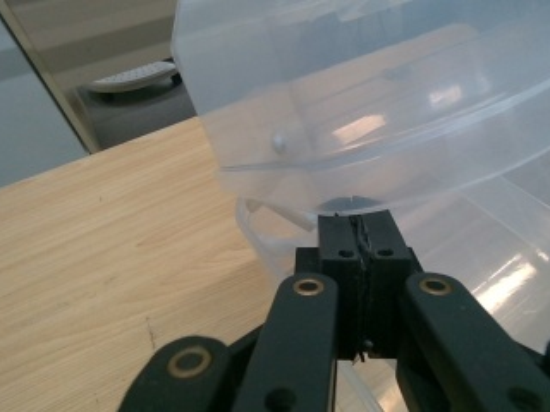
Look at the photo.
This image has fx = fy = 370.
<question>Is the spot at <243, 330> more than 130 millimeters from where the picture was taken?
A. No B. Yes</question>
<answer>B</answer>
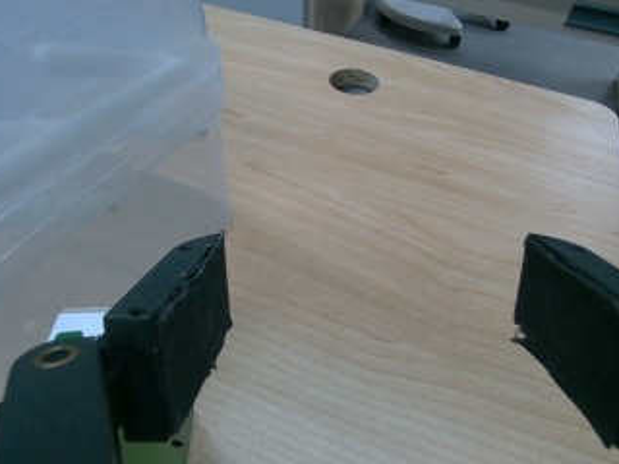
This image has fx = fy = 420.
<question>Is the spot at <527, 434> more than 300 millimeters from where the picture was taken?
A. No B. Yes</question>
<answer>A</answer>
